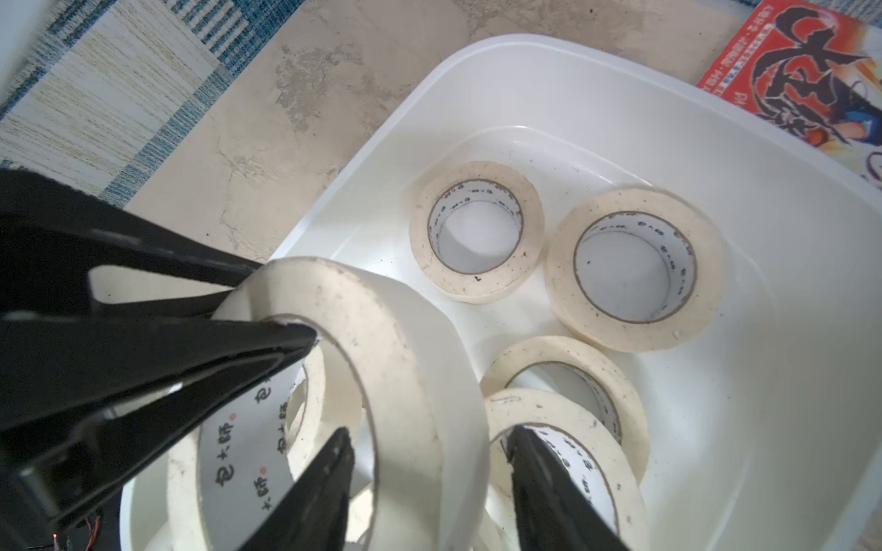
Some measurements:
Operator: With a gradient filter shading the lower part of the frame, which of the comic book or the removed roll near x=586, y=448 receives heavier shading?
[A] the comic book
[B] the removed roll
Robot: [B] the removed roll
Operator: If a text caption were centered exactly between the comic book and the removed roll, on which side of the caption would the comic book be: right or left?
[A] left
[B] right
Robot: [B] right
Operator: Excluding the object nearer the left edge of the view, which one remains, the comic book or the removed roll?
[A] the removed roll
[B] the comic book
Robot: [B] the comic book
